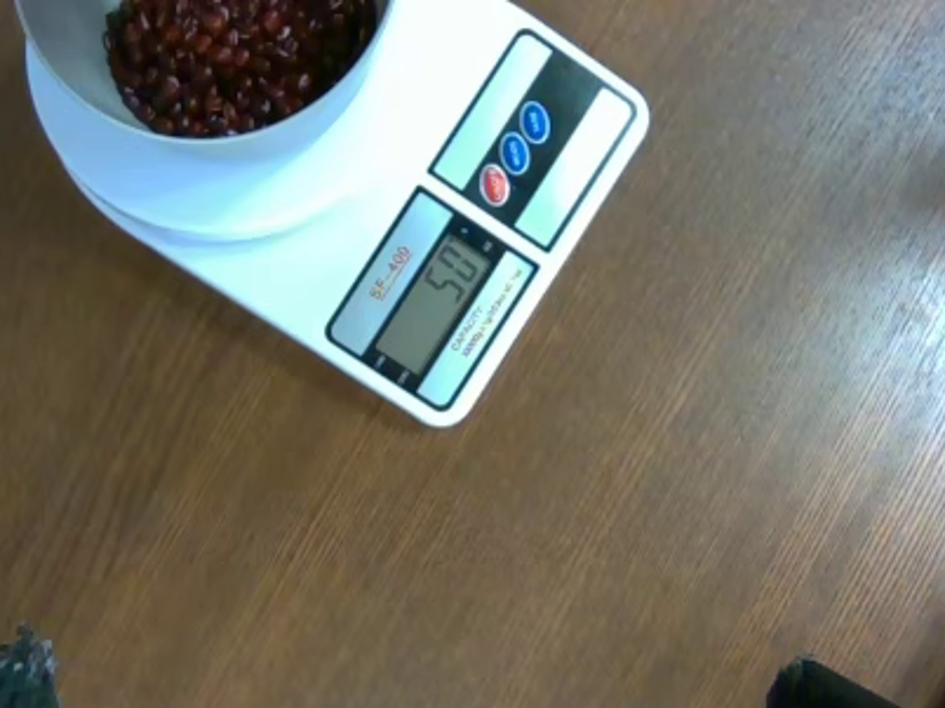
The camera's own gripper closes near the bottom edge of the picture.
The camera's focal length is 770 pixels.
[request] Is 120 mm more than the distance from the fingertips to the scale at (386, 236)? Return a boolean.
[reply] False
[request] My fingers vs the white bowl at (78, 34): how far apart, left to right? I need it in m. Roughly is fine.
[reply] 0.12 m left
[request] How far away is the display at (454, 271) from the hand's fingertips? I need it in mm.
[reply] 217 mm
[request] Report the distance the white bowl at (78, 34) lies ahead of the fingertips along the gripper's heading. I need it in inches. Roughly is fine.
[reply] 9 in
